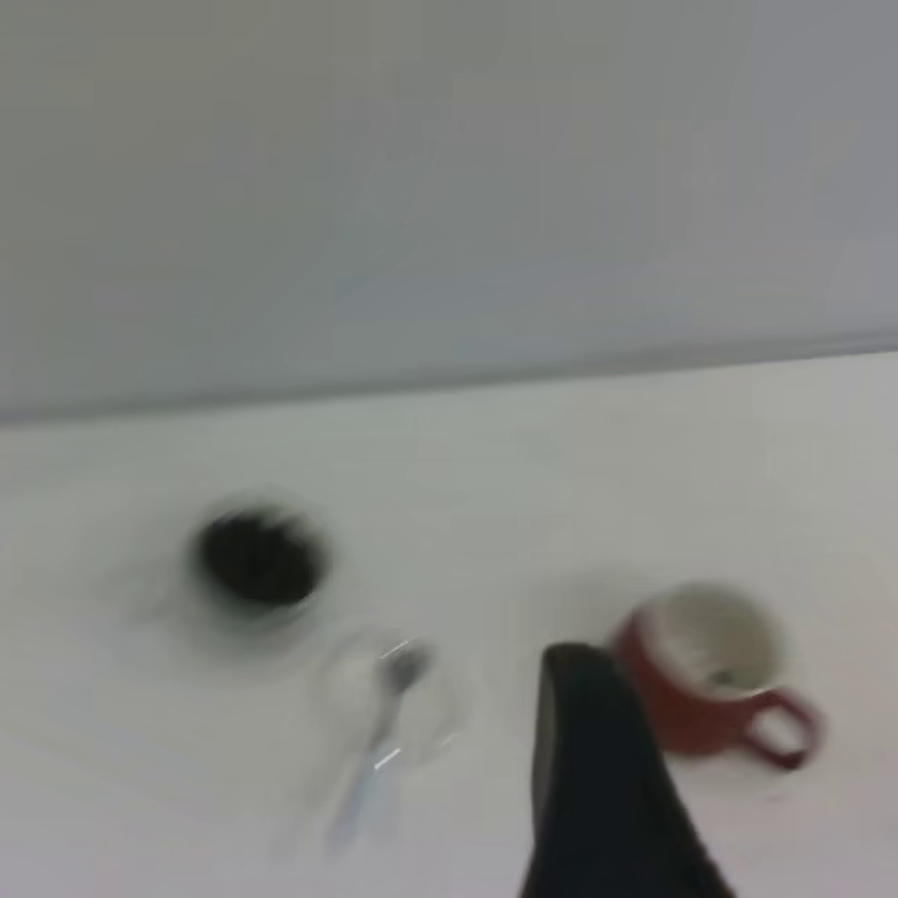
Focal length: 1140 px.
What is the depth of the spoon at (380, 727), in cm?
69.8
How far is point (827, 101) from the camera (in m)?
0.73
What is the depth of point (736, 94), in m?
0.71
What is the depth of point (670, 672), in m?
0.62
